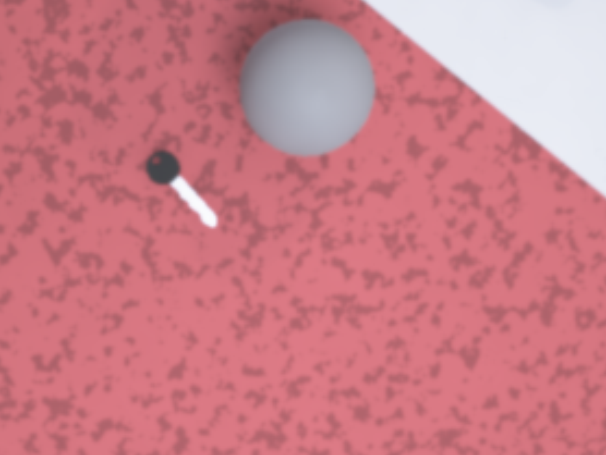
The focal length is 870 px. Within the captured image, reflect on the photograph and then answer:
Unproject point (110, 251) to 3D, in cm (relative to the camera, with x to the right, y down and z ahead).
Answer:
(-10.3, 1.3, 46.2)

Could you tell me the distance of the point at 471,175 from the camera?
492mm

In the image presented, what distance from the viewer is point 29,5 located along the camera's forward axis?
0.429 meters

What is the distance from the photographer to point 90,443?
0.481m

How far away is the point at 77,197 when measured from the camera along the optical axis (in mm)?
452

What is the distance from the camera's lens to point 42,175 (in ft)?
1.465

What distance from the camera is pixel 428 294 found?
0.502 metres

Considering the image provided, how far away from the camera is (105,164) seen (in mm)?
452

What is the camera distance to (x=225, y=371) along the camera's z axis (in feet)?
1.600

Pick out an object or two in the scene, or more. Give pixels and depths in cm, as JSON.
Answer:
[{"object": "ball", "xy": [306, 88], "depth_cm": 39.8}, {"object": "key", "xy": [171, 177], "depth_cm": 45.7}]

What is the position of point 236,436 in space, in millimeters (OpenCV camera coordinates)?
(-38, 119, 497)
